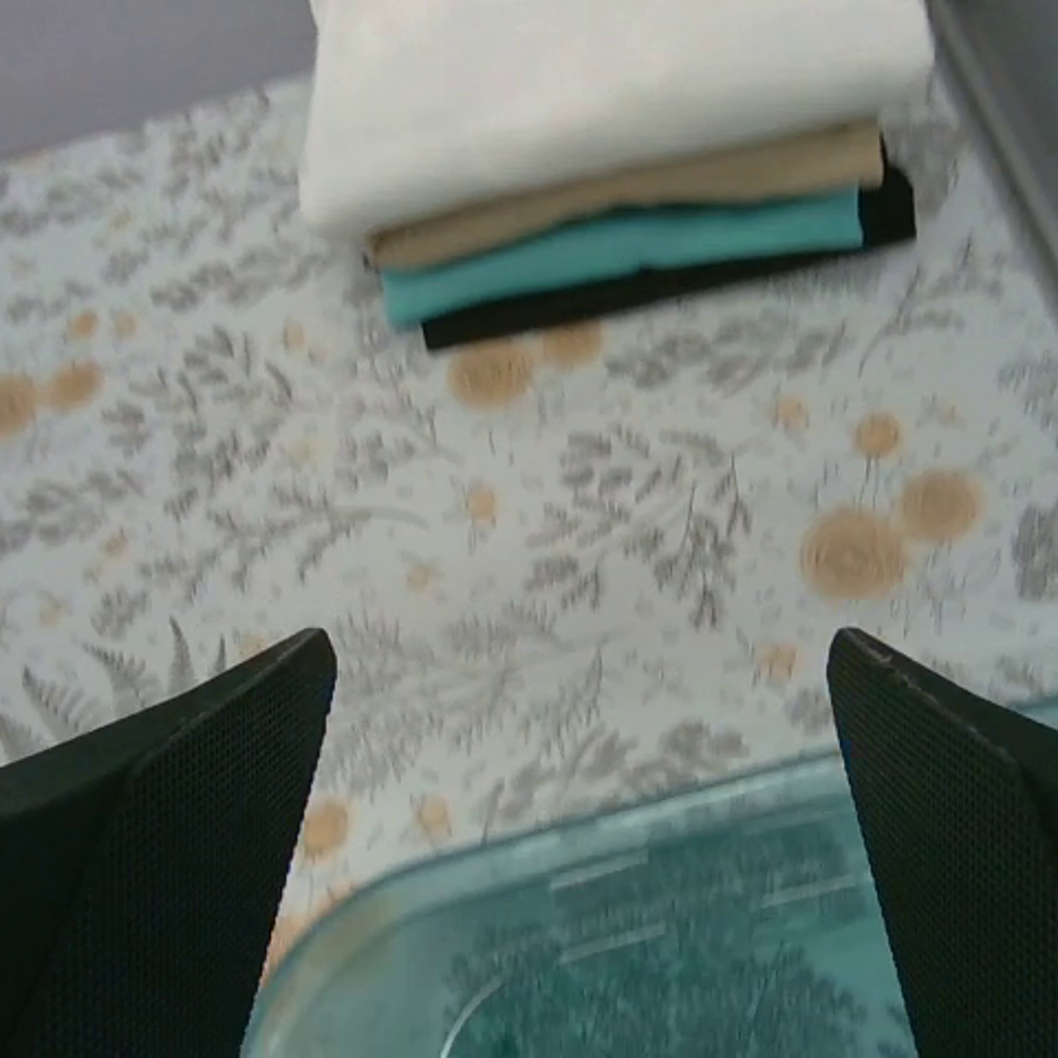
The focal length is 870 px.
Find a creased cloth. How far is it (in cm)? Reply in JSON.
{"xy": [823, 159], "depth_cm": 33.2}
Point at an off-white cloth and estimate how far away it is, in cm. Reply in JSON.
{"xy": [450, 104], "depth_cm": 33.4}
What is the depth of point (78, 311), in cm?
46.1
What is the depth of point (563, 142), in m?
0.33
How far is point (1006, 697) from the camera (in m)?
0.31
